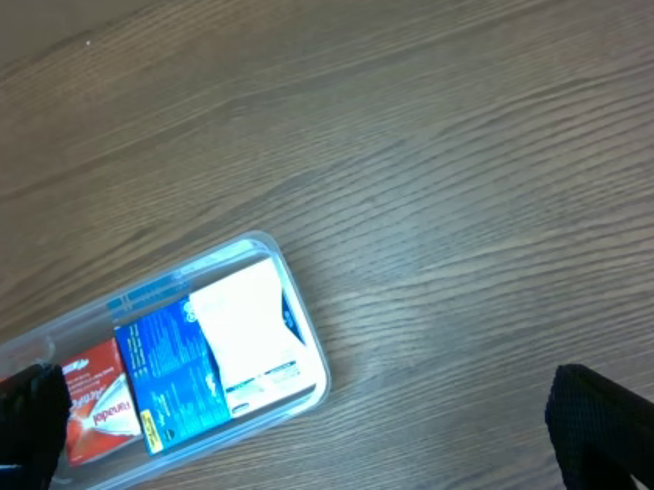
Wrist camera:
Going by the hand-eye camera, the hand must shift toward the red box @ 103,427 down.
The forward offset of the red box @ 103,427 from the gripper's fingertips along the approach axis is 24 cm.
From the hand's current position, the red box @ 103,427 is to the left.
